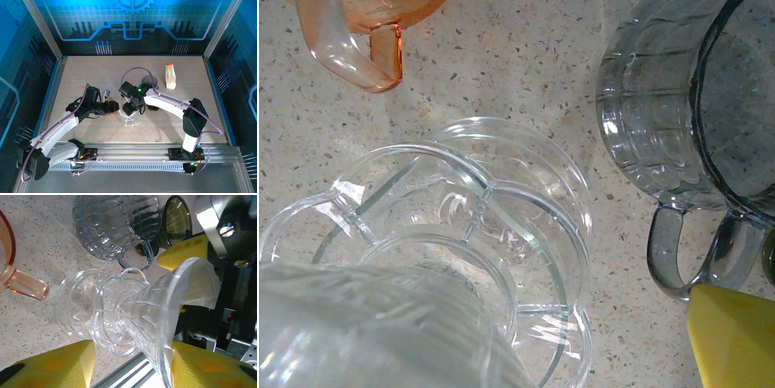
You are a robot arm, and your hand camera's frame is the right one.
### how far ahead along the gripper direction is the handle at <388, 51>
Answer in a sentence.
The along-axis distance from the fingertips to the handle at <388, 51> works out to 91 millimetres.

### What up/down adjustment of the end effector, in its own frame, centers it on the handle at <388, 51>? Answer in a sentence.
The vertical component of the handle at <388, 51>'s offset from the gripper axis, in the wrist image, is 49 millimetres up.

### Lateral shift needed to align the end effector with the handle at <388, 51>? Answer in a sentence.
The sideways correction needed to align the end effector with the handle at <388, 51> is 74 millimetres left.

